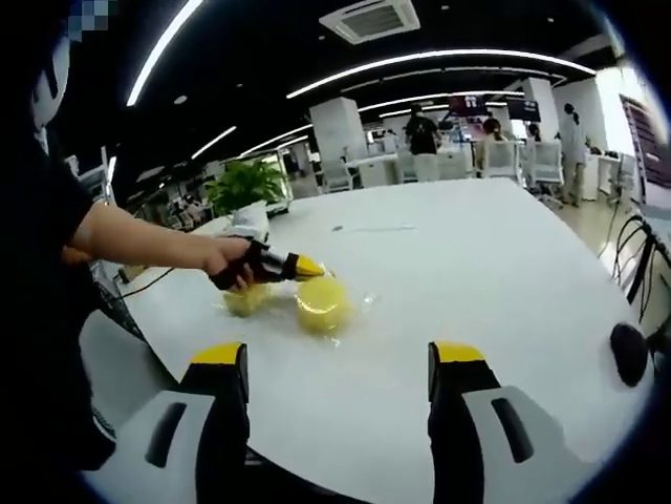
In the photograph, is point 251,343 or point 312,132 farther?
point 312,132

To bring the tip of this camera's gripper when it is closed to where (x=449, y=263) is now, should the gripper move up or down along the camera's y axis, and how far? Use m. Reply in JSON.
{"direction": "up", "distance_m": 0.027}

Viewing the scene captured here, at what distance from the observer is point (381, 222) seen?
2.145ft

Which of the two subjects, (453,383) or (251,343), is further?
(251,343)

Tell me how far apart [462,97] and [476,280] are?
11.000ft

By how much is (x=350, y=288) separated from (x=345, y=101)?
19.697ft

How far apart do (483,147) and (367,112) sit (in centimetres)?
450.2

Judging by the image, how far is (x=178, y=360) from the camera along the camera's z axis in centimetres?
29.1

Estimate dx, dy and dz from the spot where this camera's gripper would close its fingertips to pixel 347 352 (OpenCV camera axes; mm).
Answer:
(2, 78, 135)

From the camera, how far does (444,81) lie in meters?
4.162

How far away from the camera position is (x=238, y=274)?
34.0cm

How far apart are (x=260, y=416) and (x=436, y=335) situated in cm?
23.7

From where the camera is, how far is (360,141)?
538.7 centimetres

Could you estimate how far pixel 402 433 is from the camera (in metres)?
0.146

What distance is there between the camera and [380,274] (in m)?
0.407

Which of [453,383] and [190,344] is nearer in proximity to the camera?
[453,383]

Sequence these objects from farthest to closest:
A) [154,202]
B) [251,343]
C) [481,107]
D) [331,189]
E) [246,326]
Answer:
[154,202]
[331,189]
[481,107]
[246,326]
[251,343]

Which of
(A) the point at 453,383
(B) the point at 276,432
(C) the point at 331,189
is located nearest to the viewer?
(A) the point at 453,383

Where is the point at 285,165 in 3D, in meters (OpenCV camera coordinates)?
(-1.329, -2.140, 5.376)

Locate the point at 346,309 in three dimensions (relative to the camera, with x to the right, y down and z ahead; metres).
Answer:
(0.015, 0.094, 0.331)

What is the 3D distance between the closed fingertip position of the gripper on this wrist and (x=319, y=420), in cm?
13.8

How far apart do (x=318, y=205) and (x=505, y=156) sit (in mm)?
2142

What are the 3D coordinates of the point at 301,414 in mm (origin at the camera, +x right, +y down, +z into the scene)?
(-39, 181, 190)

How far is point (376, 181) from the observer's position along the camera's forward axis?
316.6cm

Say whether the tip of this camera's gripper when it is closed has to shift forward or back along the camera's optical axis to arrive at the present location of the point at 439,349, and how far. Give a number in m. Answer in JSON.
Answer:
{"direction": "back", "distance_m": 0.037}

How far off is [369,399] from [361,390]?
0.016m

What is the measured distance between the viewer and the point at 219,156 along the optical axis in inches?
198.41
